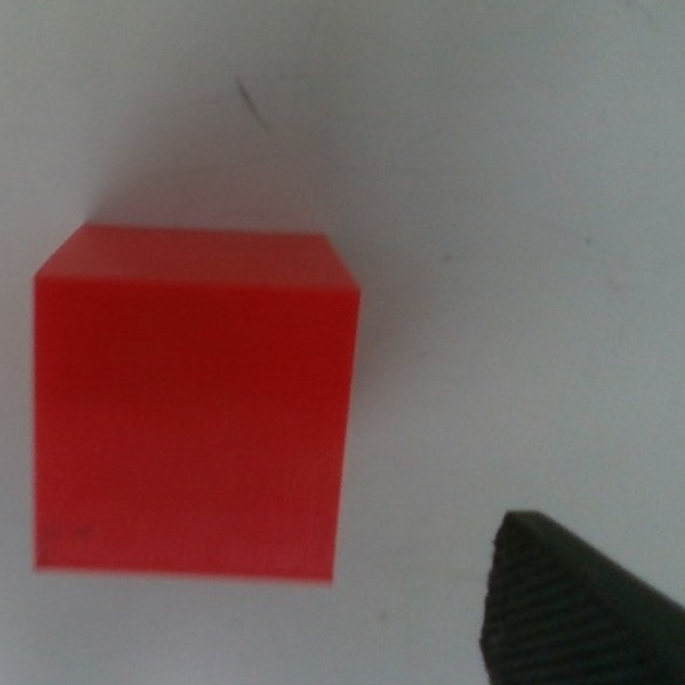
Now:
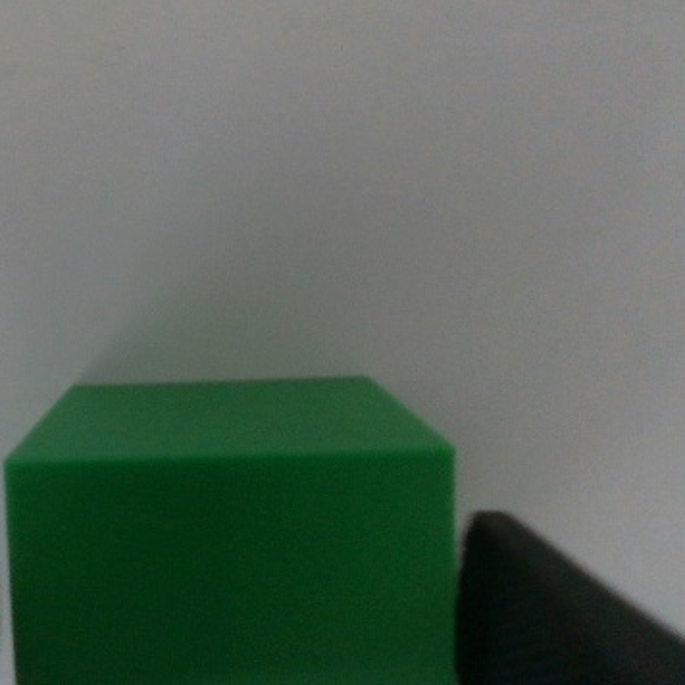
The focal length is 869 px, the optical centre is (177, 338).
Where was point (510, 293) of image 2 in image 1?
out of view
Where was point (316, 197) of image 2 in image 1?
out of view
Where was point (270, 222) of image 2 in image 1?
out of view
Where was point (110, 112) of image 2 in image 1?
out of view
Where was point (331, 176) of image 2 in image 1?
out of view
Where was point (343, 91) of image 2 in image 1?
out of view
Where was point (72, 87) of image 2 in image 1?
out of view
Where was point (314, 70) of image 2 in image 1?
out of view
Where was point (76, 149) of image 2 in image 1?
out of view
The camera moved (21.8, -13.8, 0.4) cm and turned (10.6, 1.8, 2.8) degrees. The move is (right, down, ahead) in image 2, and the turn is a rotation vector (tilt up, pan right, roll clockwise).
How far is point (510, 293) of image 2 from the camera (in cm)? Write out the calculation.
Same point in image 1: out of view, so can't triangulate
Depth by eye ≈ 15.4 cm
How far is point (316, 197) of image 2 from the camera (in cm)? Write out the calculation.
Same point in image 1: out of view, so can't triangulate
Depth by eye ≈ 15.3 cm
